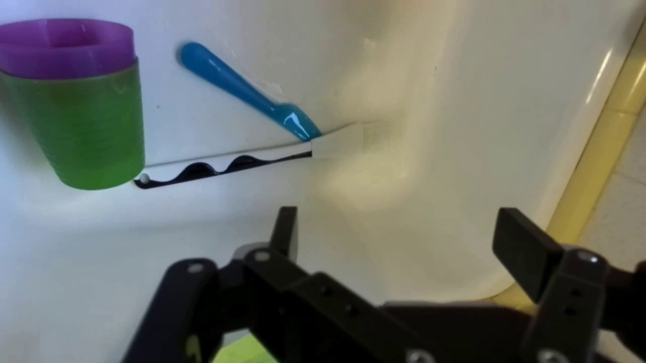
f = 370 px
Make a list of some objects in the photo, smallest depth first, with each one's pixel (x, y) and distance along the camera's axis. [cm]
purple plastic cup: [55, 49], 20.4 cm
green plastic cup: [90, 130], 23.5 cm
blue plastic utensil: [196, 57], 30.2 cm

